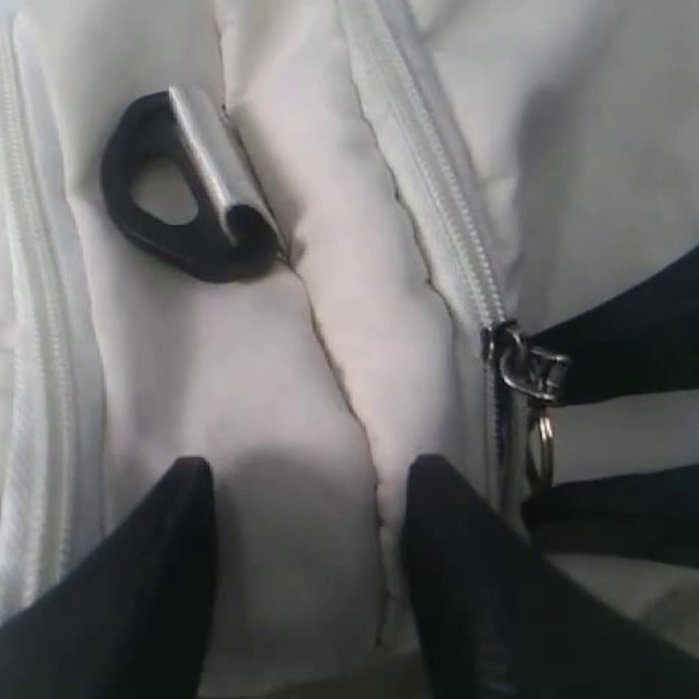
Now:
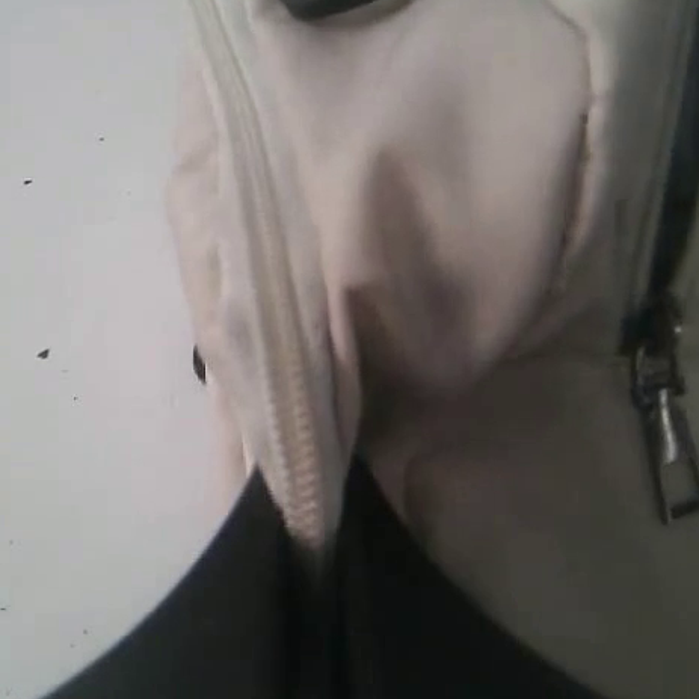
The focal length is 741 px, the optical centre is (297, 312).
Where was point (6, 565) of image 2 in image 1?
out of view
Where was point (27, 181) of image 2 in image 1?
out of view
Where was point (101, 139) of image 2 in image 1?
out of view
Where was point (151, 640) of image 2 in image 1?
on the gripper
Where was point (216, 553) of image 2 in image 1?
on the gripper
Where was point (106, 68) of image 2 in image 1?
out of view
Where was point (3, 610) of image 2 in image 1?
out of view
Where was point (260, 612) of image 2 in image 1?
on the gripper
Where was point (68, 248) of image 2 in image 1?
out of view
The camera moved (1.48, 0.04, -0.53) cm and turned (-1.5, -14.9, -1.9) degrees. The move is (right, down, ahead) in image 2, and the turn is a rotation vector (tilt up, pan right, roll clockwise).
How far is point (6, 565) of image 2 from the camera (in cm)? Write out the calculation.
Match in image 1: out of view, so can't triangulate
Depth ≈ 25.2 cm
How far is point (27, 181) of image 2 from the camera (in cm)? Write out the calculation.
Match in image 1: out of view, so can't triangulate
Depth ≈ 34.9 cm
